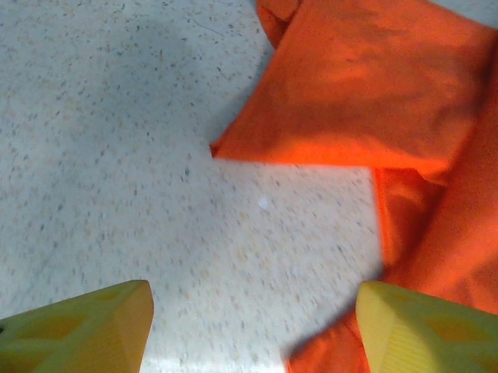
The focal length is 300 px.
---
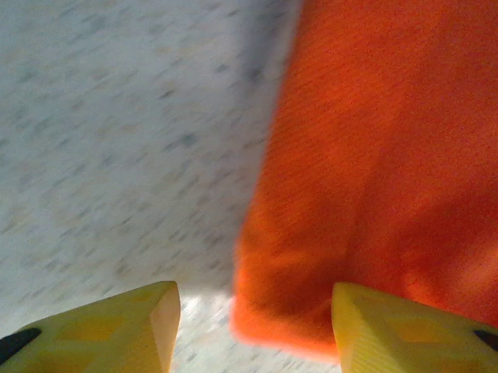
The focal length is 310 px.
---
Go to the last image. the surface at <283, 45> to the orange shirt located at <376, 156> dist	2 inches
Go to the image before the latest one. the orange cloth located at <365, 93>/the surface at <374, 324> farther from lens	the orange cloth located at <365, 93>
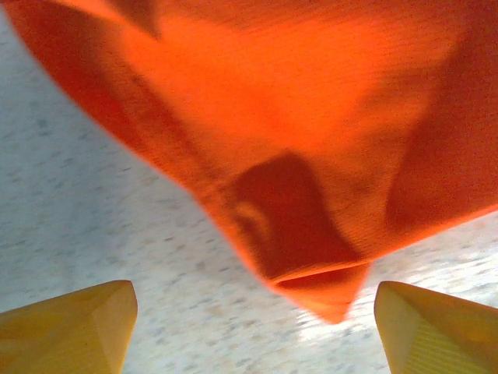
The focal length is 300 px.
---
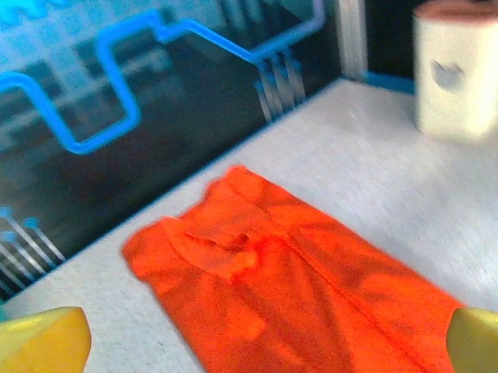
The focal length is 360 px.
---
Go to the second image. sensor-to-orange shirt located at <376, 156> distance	4 inches
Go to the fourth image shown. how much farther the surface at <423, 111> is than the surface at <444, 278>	8 inches
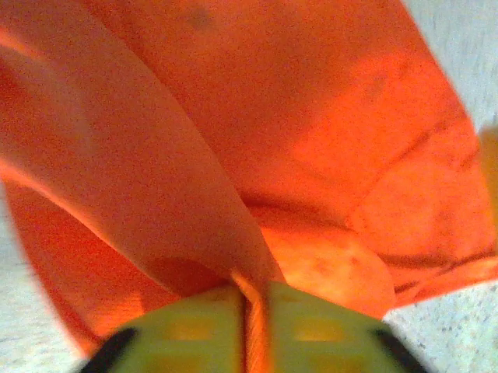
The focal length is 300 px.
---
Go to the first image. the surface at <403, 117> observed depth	10 inches
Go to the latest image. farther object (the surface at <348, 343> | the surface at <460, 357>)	the surface at <460, 357>
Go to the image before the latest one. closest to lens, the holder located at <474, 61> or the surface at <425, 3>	the holder located at <474, 61>
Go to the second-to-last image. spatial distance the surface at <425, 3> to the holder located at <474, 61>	11 inches
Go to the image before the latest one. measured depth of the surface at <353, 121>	29 inches
